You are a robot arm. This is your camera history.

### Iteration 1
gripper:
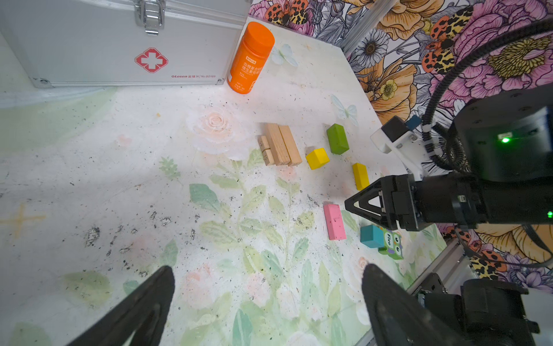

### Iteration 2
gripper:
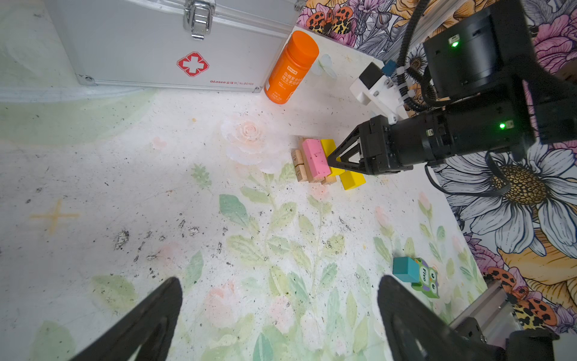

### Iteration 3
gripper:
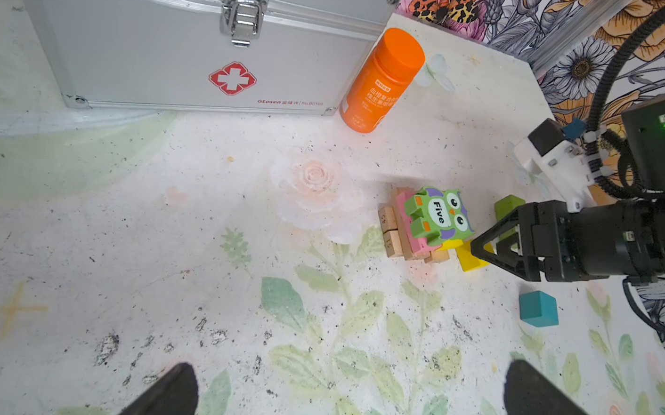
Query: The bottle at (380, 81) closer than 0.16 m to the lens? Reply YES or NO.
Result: NO
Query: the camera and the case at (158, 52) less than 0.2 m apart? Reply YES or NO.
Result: NO
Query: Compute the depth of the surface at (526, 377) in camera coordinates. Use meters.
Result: about 0.084 m
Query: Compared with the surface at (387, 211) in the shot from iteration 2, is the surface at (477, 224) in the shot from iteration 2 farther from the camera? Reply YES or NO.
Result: YES
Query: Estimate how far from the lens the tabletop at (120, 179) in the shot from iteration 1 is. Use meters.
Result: about 0.240 m
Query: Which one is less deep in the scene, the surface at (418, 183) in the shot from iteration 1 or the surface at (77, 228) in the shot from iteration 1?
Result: the surface at (77, 228) in the shot from iteration 1
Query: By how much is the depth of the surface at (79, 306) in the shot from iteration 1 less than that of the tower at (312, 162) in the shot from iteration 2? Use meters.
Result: 0.144 m
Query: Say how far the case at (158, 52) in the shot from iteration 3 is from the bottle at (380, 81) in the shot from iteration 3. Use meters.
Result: about 0.201 m
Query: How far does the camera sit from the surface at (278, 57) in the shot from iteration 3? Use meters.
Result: about 0.287 m
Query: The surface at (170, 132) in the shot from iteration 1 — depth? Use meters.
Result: about 0.294 m
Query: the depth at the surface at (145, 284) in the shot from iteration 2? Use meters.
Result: about 0.208 m
